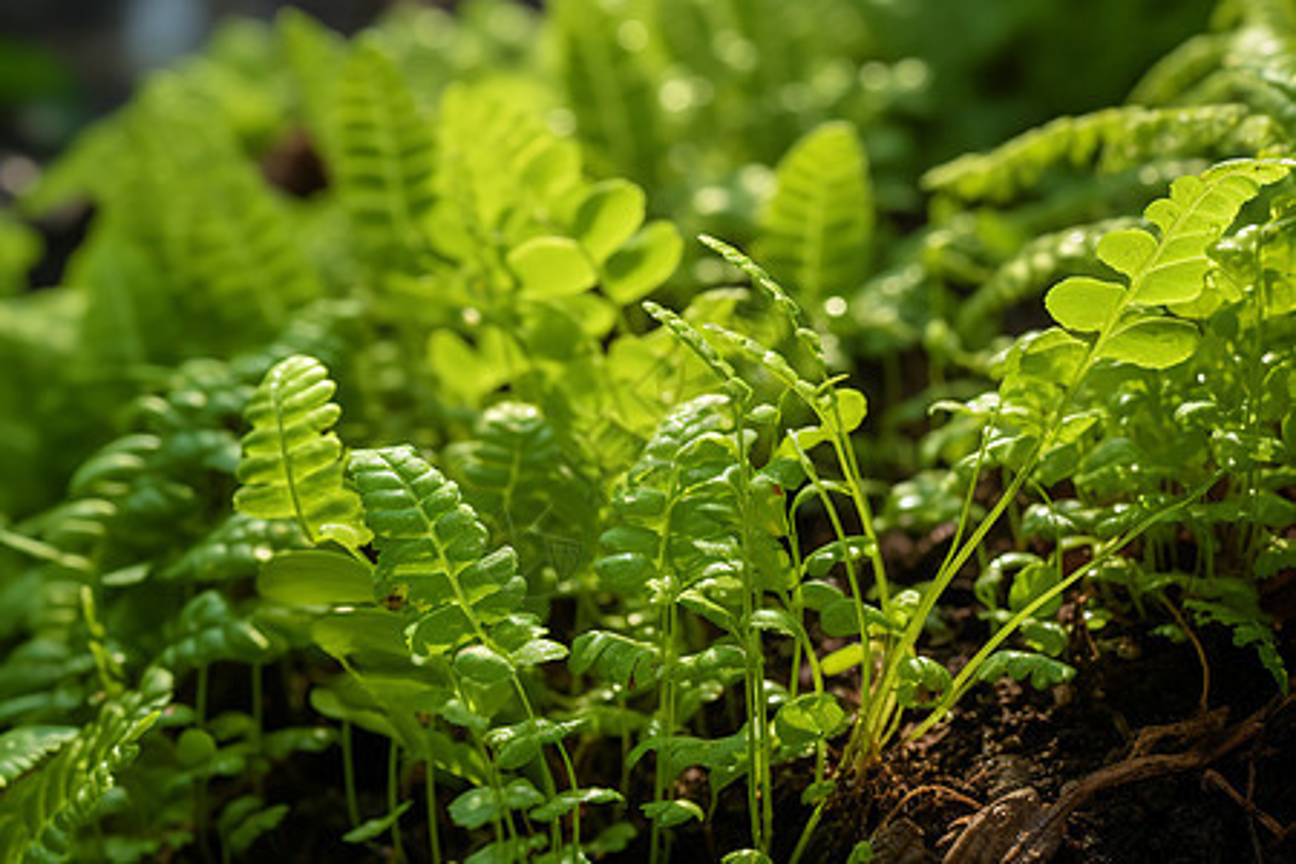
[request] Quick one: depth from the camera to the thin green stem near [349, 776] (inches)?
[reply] approximately 16.6in
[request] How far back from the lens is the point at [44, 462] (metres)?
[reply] approximately 0.580m
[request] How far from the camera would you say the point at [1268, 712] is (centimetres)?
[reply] approximately 38.6cm
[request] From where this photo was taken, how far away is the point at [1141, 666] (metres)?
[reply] approximately 0.408m
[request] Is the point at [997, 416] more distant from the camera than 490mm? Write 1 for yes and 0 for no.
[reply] 0
